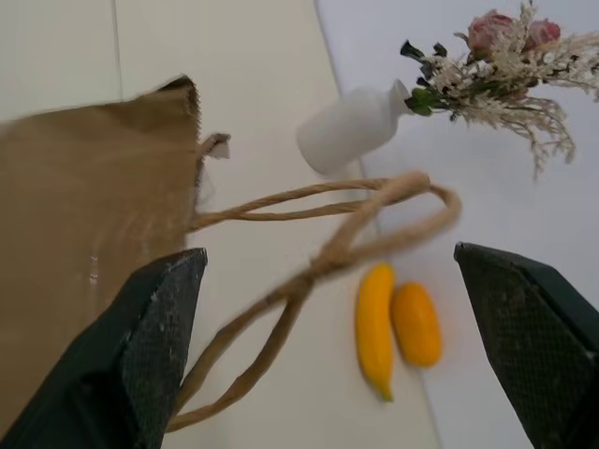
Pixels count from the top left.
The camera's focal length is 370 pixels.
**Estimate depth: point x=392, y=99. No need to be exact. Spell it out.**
eighteen inches

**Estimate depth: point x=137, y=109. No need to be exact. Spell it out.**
seven inches

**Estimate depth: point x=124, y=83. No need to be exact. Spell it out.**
twelve inches

